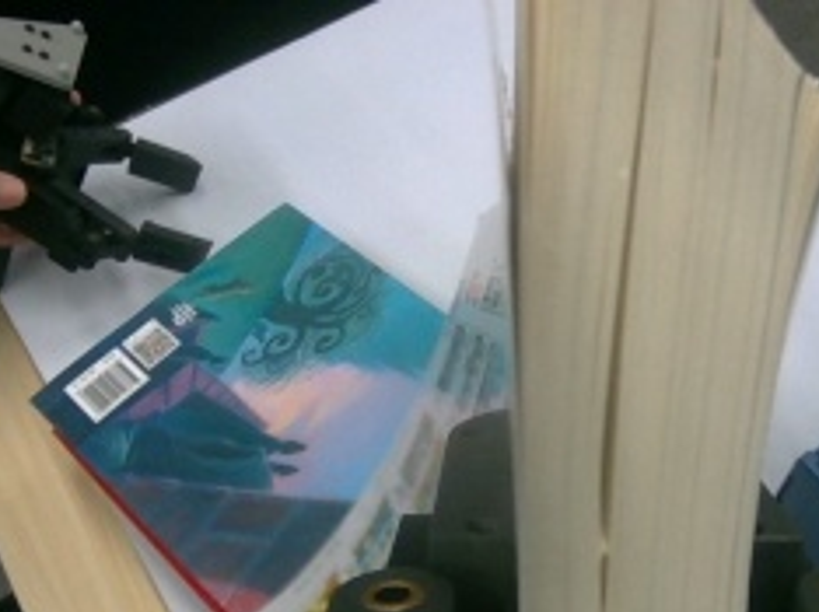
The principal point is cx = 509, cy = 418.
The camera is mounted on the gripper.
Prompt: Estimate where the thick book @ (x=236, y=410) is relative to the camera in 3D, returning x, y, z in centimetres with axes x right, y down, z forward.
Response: -13.0, -0.5, 36.1

